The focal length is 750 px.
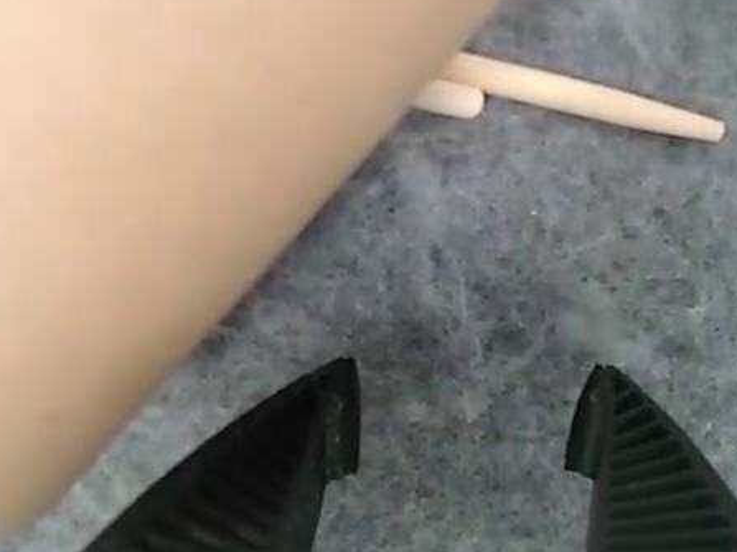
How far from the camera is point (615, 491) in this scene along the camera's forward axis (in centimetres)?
10.5

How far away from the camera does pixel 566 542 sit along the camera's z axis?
0.475 feet

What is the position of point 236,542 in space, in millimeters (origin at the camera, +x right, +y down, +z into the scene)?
(-15, 30, 86)

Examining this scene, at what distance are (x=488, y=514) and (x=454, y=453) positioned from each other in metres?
0.014

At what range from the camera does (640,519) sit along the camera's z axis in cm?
10.0

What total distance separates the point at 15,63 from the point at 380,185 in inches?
3.00

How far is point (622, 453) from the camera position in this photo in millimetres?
111

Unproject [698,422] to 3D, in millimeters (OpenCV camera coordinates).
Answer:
(64, 28, 145)

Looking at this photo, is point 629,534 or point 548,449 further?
point 548,449

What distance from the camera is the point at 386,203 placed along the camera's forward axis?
0.440 ft

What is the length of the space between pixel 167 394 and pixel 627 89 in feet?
0.325

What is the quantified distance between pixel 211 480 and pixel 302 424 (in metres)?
0.017

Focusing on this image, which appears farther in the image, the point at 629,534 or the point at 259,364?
the point at 259,364

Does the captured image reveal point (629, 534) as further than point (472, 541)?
No

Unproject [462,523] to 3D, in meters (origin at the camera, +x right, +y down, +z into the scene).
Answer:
(0.018, 0.047, 0.142)

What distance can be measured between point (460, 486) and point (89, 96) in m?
0.102

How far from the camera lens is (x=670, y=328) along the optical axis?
0.142 m

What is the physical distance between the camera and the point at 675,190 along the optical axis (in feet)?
0.456

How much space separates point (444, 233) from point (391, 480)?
4.7cm

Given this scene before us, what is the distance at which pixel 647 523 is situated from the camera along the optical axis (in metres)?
0.099

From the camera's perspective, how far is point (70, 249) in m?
0.072
